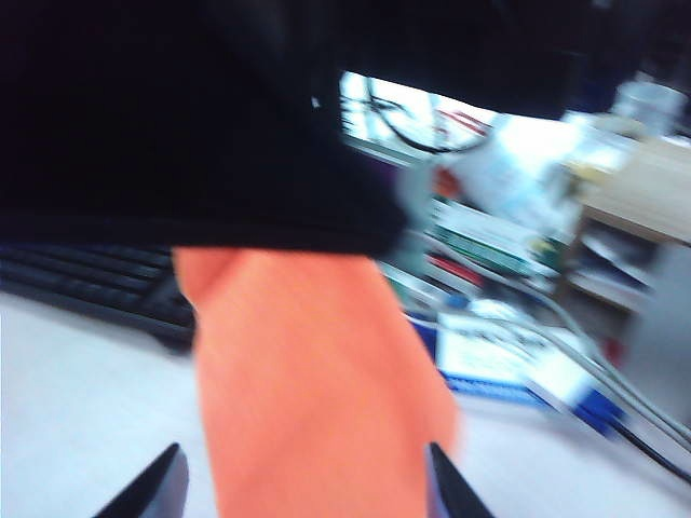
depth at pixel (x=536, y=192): 22 inches
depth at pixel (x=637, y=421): 16 inches
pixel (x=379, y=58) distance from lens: 21 inches
